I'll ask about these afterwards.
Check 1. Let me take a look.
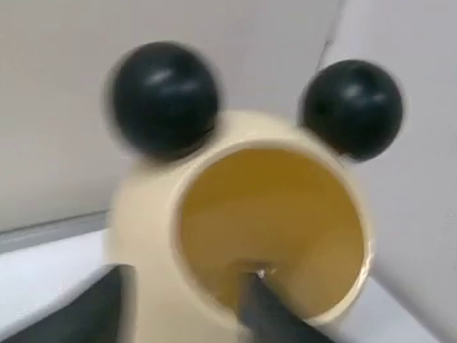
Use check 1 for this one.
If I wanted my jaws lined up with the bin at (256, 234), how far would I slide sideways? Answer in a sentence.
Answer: Taken left-right from the claw, the bin at (256, 234) is located 47 mm to the right.
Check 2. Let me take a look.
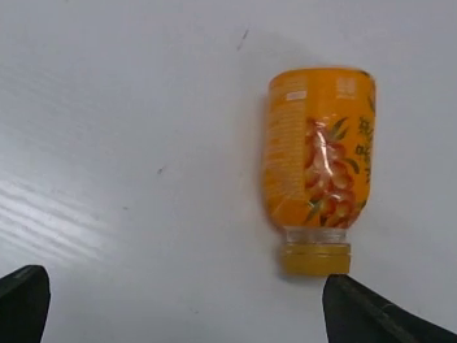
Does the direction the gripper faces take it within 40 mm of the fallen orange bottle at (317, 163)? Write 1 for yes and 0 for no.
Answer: 0
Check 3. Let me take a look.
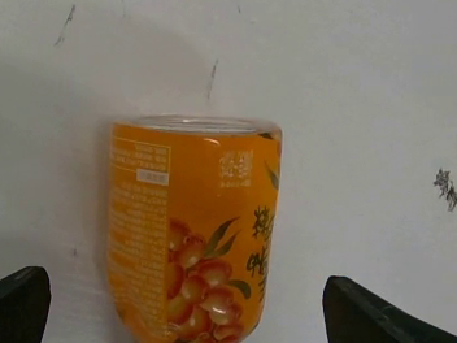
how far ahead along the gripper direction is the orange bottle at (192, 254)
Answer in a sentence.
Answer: Looking down the gripper's axis, the fingertips are behind the orange bottle at (192, 254) by 18 mm.
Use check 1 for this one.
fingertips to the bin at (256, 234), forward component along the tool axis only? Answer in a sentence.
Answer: Looking down the gripper's axis, the fingertips are behind the bin at (256, 234) by 178 mm.
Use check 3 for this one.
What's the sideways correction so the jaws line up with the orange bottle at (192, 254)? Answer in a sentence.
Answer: Compared with the fingertips, the orange bottle at (192, 254) sits off to the side by 2 mm to the right.
